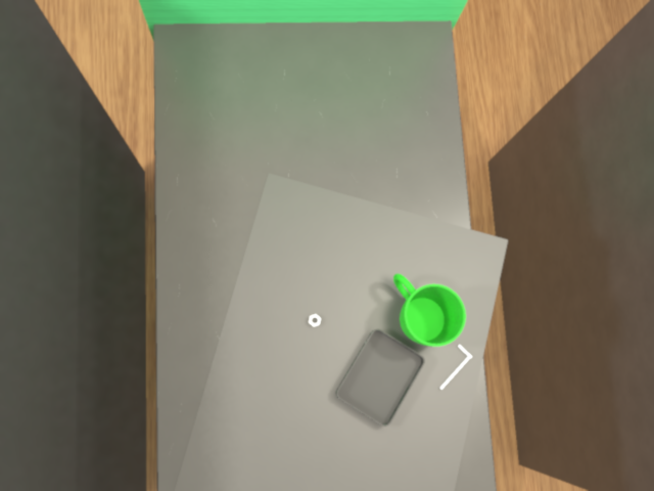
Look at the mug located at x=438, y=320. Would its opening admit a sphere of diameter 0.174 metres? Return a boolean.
False

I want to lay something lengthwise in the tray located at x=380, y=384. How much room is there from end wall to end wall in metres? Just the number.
0.116

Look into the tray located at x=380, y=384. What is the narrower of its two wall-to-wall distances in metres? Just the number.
0.088

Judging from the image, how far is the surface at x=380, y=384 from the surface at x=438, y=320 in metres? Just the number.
0.134

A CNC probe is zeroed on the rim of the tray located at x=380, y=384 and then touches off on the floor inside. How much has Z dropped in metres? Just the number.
0.018

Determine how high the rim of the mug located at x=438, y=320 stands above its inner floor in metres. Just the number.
0.081

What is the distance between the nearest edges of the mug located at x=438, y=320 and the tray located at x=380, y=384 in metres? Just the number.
0.011

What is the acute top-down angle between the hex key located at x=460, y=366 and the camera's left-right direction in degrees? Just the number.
46

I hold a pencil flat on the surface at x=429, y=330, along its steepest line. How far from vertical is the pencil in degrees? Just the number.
90

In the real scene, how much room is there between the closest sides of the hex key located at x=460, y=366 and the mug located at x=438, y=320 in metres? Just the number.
0.030

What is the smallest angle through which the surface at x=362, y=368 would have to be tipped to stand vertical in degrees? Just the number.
90

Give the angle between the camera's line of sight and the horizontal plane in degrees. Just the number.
78

